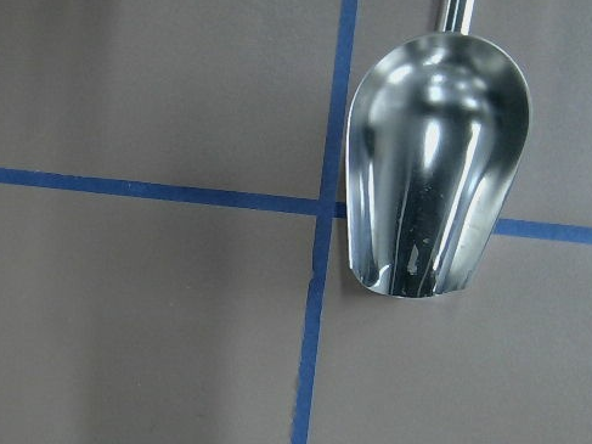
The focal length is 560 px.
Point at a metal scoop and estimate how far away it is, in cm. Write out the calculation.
Position in the image: (439, 117)
Edges: (350, 112), (517, 162)
Apparent size = sqrt((517 - 350)**2 + (162 - 112)**2) = 174 px
Actual size ~ 9.5 cm
Depth = focal length * actual size / apparent size = 560 * 9.5 / 174 = 30.6 cm
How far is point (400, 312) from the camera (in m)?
0.347
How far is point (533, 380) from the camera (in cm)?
33.9
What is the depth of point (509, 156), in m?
0.309
